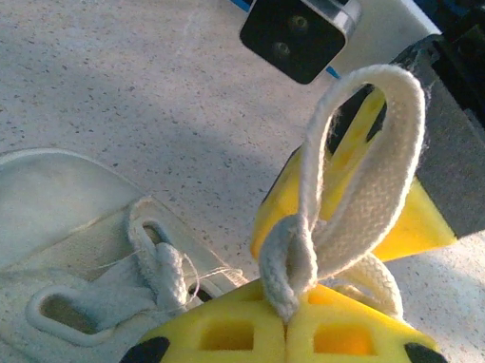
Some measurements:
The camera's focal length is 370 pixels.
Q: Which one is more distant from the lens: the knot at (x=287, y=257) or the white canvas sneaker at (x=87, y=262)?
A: the white canvas sneaker
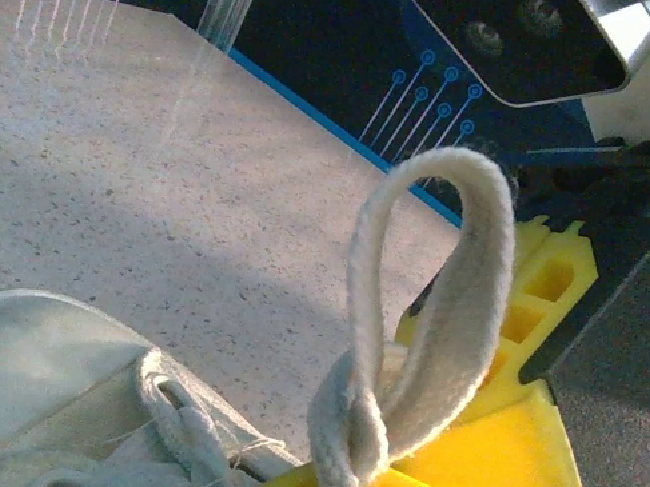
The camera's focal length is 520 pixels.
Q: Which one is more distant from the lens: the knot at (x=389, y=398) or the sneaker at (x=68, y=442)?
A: the sneaker
